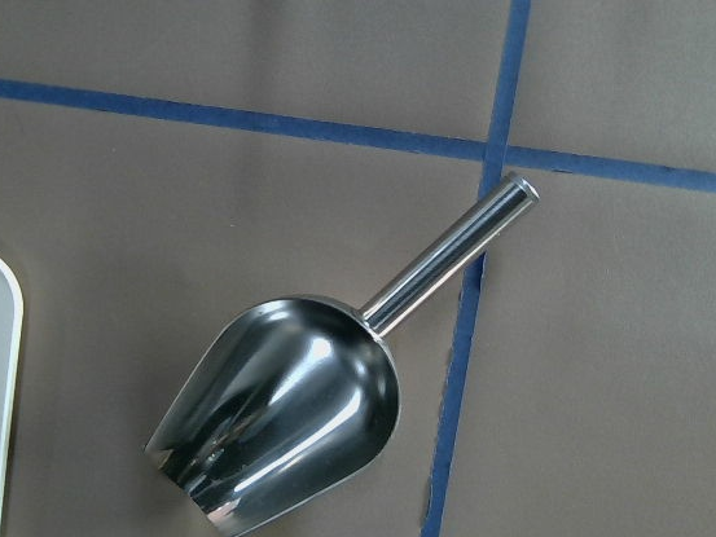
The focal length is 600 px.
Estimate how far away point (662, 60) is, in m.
0.307
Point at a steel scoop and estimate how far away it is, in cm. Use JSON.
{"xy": [289, 404], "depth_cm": 30.3}
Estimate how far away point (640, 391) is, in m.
0.323
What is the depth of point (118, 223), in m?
0.332
